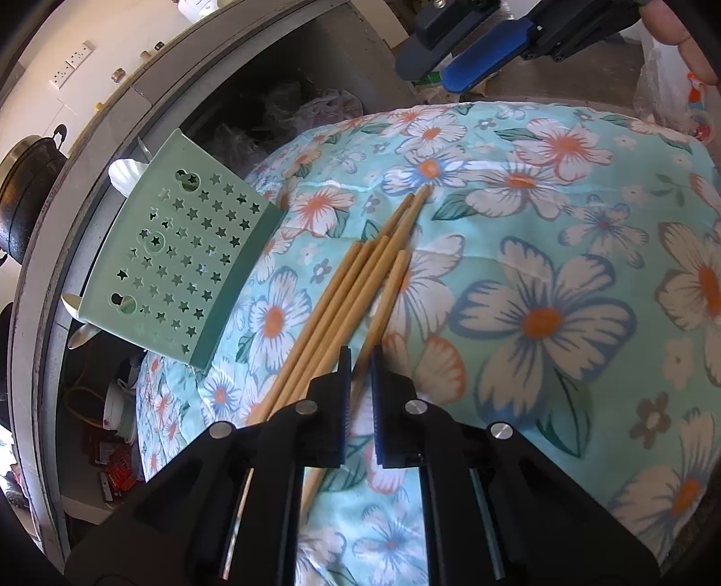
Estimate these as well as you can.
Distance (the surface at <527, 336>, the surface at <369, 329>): 7.2 cm
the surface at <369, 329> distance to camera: 13.0 cm
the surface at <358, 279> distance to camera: 14.6 cm
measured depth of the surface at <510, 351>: 9.0 cm
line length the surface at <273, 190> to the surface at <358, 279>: 22.2 cm
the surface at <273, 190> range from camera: 30.7 cm
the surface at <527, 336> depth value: 8.9 cm
